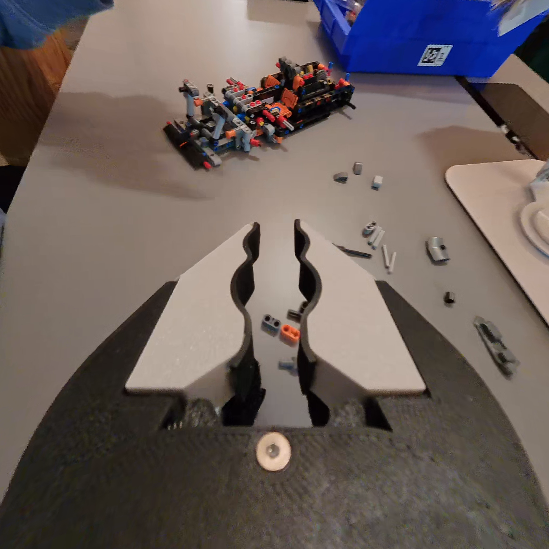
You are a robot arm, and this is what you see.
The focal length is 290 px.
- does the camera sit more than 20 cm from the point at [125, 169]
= yes
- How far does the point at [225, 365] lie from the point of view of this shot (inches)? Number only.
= 3
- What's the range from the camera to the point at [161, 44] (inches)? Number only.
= 16
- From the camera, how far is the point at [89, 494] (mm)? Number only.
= 47
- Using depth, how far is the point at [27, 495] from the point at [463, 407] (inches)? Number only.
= 3
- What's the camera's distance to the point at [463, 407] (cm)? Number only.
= 6
